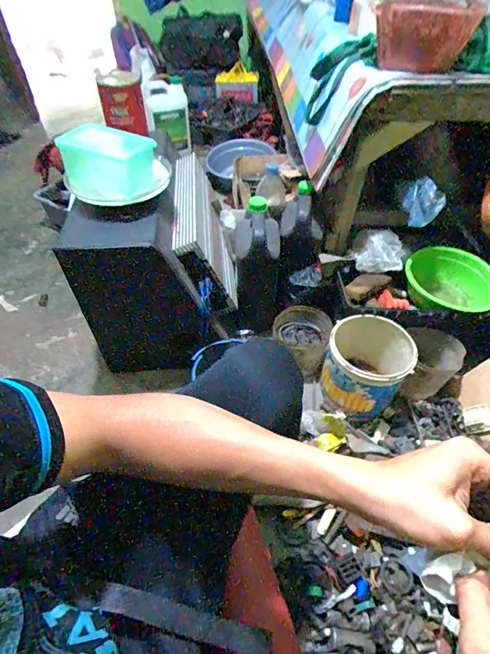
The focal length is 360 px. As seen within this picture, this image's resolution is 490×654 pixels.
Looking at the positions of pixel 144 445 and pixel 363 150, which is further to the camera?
pixel 363 150

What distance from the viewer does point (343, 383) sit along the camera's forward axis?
31.35 inches

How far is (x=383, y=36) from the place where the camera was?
711 mm

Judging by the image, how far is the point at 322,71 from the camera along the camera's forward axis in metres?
0.856

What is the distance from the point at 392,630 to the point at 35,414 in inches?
25.89

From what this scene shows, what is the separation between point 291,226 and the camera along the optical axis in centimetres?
93.2

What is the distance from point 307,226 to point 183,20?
1482 mm

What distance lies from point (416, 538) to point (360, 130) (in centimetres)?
75.6

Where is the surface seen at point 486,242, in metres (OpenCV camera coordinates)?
(0.594, -0.208, 0.896)

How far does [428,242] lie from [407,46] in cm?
42.2

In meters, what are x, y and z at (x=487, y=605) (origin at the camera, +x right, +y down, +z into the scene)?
(0.146, 0.168, 0.220)

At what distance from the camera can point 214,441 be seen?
316 mm

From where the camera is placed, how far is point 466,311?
86.2cm

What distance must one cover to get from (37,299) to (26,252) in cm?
29.5

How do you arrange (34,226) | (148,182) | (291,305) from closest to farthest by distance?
1. (148,182)
2. (291,305)
3. (34,226)

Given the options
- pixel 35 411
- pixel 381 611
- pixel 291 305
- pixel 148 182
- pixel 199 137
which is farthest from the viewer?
pixel 199 137

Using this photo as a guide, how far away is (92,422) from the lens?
0.323 meters

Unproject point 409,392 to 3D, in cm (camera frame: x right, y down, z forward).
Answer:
(38.4, 15.4, 85.2)

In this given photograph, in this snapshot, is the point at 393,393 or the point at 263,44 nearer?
the point at 393,393

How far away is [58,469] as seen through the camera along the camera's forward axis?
11.60 inches

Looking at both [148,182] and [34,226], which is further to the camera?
[34,226]

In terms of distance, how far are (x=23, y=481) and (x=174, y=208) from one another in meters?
0.613

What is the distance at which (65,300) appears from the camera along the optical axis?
1.099 meters
